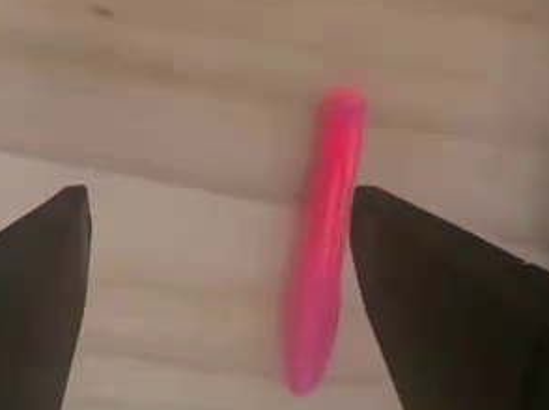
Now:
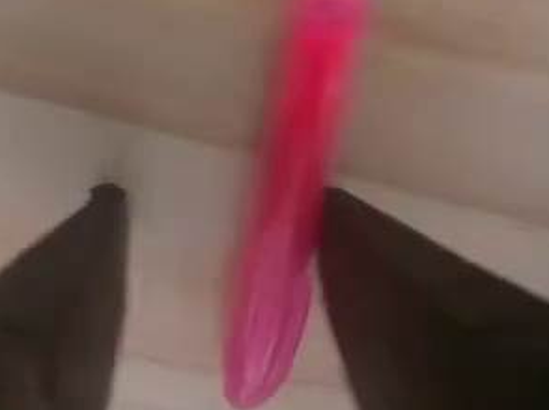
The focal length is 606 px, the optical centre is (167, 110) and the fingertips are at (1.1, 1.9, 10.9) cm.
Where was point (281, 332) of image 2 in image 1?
[324, 335]
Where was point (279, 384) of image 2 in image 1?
[324, 373]
